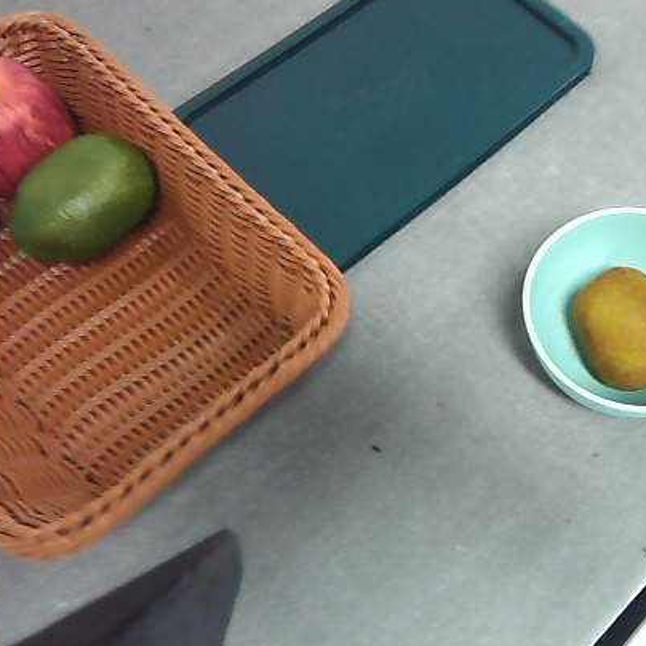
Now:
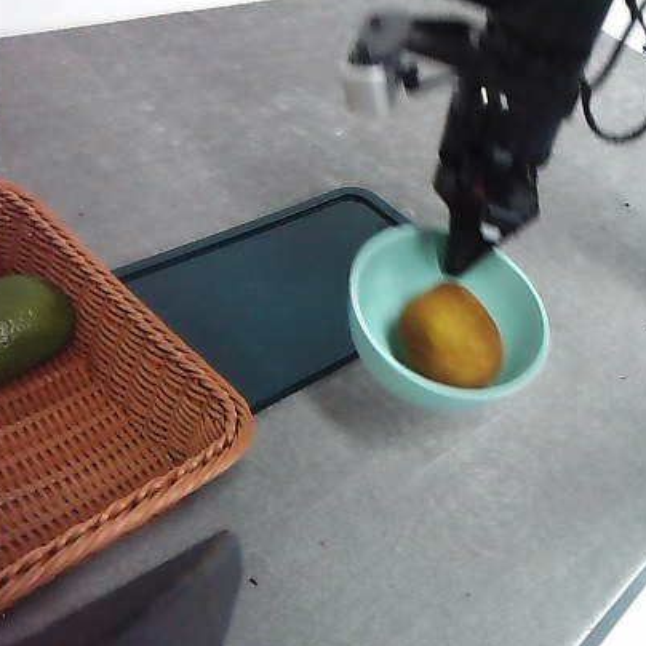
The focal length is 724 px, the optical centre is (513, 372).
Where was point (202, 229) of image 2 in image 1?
[276, 29]
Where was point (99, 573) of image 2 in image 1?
[231, 447]
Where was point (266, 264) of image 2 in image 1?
[351, 67]
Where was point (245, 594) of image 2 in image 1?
[369, 462]
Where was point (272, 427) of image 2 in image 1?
[378, 276]
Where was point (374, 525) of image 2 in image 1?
[493, 382]
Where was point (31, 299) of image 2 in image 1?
[103, 167]
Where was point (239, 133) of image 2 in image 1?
out of view
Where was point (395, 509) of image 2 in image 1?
[514, 362]
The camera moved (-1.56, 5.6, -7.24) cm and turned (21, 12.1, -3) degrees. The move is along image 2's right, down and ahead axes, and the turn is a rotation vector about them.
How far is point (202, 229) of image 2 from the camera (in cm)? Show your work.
In image 1: (276, 29)
Lens distortion: small
Without the rotation = (276, 29) rotated by (-21, -12.1, 3) degrees = (138, 286)
Disparity in x = 138 − 202 = -64 px
Pixels from centre = 138 − 513 = -375 px
Depth = (focal length × move right − pixels from centre × move ahead) ÷ disparity = (724 × (-1.56) − (-375) × (-7.24)) ÷ (-64) = (-1129.44 − 2715) ÷ (-64) = -3844.44 ÷ (-64) = 60.1 cm
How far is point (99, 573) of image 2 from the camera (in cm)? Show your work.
In image 1: (231, 447)
Lens distortion: small
Without the rotation = (231, 447) rotated by (-21, -12.1, 3) degrees = (-28, 746)
Disparity in y = 746 − 573 = 173 px
Pixels from centre = 746 − 372 = 374 px
Depth = (focal length × move down − pixels from centre × move ahead) ÷ disparity = (724 × 5.6 − 374 × (-7.24)) ÷ 173 = (4054.4 − (-2707.76)) ÷ 173 = 6762.16 ÷ 173 = 39.1 cm
